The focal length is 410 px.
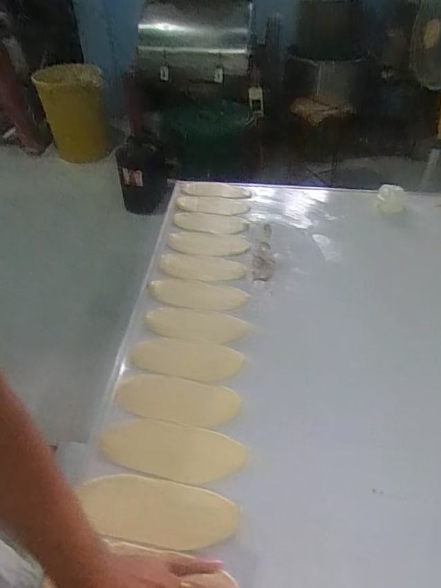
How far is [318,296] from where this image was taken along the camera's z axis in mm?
788

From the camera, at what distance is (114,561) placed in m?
0.427

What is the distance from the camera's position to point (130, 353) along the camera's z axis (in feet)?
2.274

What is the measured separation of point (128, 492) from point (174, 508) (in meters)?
0.062

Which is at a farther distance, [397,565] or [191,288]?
[191,288]

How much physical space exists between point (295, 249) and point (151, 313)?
368 millimetres

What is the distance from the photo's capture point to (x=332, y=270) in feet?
2.807

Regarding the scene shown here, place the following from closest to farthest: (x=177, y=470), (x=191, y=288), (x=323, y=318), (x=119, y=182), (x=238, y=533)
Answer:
(x=238, y=533)
(x=177, y=470)
(x=323, y=318)
(x=191, y=288)
(x=119, y=182)

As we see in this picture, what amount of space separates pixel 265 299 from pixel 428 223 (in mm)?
492

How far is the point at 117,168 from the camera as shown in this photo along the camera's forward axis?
7.539 feet

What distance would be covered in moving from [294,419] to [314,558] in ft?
0.574

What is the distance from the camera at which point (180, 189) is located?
3.685 ft

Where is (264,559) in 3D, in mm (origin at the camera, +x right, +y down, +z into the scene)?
(52, 314, 482)

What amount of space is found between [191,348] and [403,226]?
60.9 cm

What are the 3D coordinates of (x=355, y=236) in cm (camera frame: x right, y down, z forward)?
(31.2, -13.2, 94.0)

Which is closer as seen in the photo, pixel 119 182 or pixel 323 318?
pixel 323 318

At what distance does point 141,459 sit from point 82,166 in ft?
7.924

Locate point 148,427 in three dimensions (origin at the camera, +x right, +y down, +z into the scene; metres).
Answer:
(-0.105, 0.194, 0.593)

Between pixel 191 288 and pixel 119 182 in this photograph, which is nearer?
pixel 191 288

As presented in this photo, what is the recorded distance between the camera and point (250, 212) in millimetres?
1026

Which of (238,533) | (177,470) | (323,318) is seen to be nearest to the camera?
(238,533)

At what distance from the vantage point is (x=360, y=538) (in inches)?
19.73

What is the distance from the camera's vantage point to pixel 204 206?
1.032m
